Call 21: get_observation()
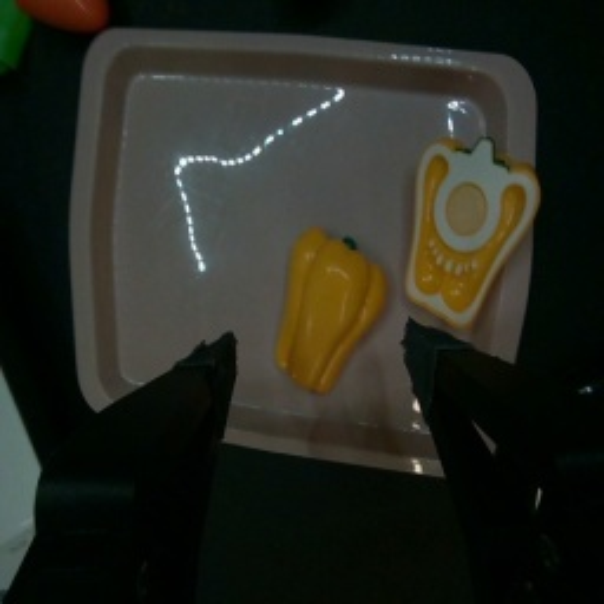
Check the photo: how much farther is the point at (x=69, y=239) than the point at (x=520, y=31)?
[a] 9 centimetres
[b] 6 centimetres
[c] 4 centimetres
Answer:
c
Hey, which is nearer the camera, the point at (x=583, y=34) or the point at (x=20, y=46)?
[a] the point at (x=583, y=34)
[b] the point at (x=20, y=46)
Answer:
a
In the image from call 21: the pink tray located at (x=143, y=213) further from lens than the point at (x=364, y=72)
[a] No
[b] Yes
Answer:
b
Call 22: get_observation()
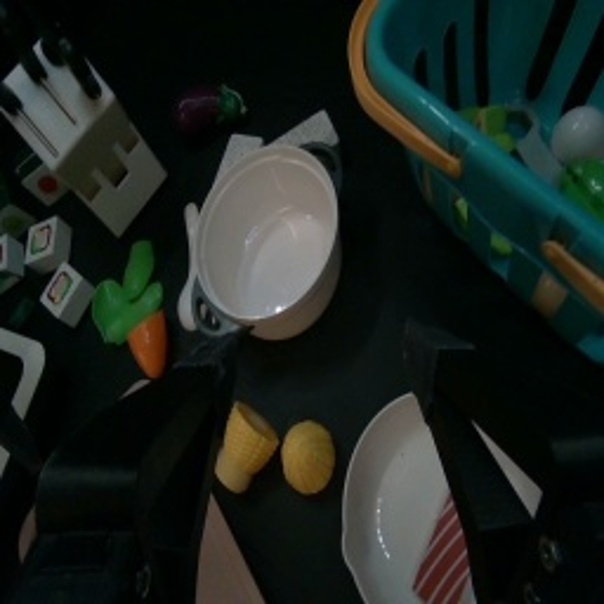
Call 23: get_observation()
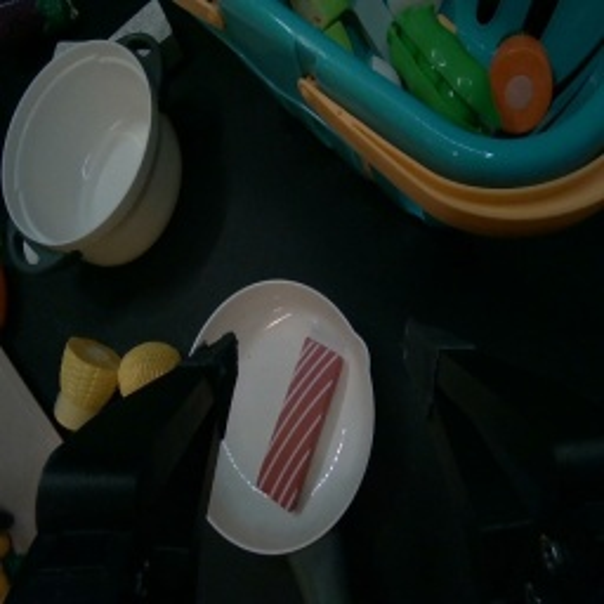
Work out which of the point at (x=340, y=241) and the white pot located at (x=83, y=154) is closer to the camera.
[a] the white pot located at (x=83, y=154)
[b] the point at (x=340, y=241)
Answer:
b
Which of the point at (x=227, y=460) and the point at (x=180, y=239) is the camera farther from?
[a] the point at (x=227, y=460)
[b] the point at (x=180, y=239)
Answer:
b
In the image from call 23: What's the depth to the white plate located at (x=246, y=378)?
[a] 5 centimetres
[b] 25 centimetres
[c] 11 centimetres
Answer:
b
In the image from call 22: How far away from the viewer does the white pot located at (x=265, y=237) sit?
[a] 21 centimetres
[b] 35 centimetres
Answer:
b
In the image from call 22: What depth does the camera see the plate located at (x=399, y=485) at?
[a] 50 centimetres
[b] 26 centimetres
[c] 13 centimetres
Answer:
b
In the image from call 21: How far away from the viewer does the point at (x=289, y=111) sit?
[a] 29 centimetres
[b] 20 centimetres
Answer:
b
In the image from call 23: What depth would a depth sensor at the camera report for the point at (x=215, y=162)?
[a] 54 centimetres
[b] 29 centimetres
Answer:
b
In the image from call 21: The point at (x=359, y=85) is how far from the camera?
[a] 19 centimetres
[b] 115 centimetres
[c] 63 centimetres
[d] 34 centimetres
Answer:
a
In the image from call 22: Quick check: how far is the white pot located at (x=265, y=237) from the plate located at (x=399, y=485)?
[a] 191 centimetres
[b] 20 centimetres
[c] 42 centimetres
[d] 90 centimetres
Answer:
b
